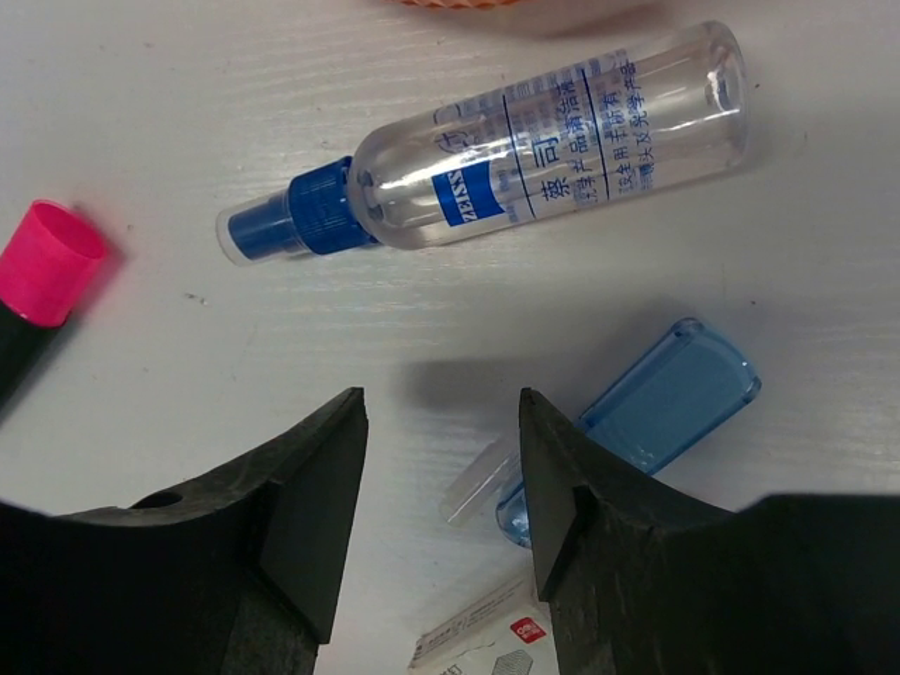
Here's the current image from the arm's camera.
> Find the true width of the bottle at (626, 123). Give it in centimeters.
3.1cm wide.
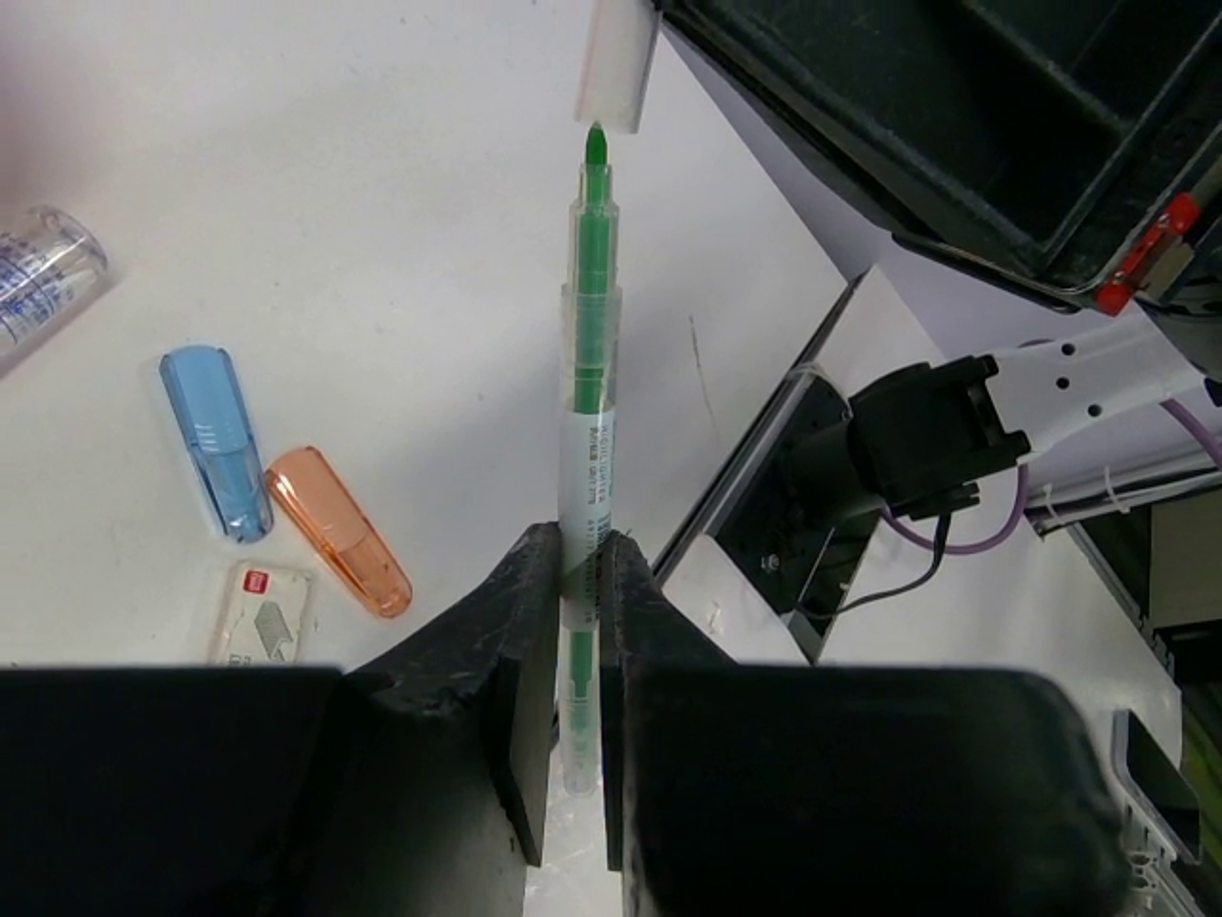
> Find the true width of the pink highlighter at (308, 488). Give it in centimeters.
2.4cm wide.
